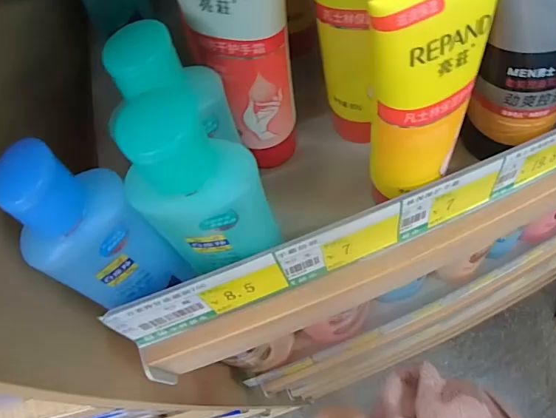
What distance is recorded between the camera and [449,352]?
136.4 cm

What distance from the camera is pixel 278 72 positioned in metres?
0.180

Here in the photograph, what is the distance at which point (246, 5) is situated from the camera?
0.476 feet

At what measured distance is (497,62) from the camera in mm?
166

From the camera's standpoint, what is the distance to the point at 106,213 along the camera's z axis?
0.144 meters

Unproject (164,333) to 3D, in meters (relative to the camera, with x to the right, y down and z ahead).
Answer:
(-0.054, 0.058, 0.203)

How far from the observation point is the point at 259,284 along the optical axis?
19.8cm

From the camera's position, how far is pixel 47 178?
0.119 metres

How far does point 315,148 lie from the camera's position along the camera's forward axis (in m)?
0.241

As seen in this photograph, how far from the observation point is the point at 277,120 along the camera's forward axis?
20.4 centimetres
